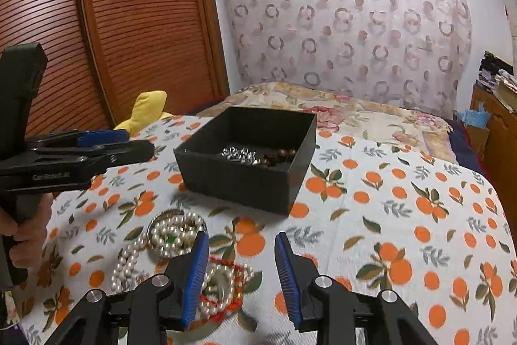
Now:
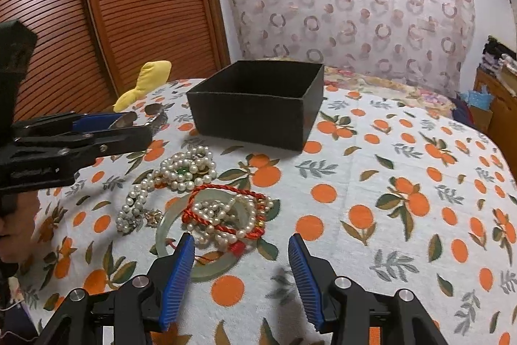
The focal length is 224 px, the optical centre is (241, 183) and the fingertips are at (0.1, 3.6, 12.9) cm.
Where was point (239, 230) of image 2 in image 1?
[219, 302]
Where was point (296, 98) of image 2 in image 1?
[283, 170]
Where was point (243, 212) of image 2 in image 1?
[223, 284]
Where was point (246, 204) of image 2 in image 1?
[227, 276]
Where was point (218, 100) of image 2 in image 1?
[206, 162]
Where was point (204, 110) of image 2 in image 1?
[191, 171]
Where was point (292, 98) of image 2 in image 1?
[279, 170]
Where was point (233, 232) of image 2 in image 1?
[214, 304]
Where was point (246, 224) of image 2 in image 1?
[226, 296]
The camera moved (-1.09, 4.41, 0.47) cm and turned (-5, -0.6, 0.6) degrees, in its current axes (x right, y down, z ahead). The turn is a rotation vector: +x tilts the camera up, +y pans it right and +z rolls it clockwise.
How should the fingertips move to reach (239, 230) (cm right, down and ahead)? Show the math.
Same point in image 1: (219, 302)
Lens distortion: too large to triangulate
Depth by eye ≈ 14.3 cm
Right of the camera = (x − centre x) × depth ÷ focal length = (239 − 241) × 14.3 ÷ 224 = -0.1 cm
Down from the camera = (y − centre y) × depth ÷ focal length = (230 − 183) × 14.3 ÷ 224 = 3.0 cm
From the fingertips = (right, down, depth) − fingertips = (-0.1, 3.0, 14.3) − (0.1, 3.6, 12.9) = (-0.2, -0.6, 1.4) cm
Between the fingers? no
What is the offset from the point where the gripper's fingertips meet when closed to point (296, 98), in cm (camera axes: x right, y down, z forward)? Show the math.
Same point in image 1: (283, 170)
Lens distortion: too large to triangulate
Depth by eye ≈ 17.3 cm
Right of the camera ≈ 4.6 cm
Down from the camera ≈ -7.1 cm
From the fingertips = (right, down, depth) − fingertips = (4.6, -7.1, 17.3) − (0.1, 3.6, 12.9) = (4.5, -10.7, 4.4) cm
Between the fingers? no
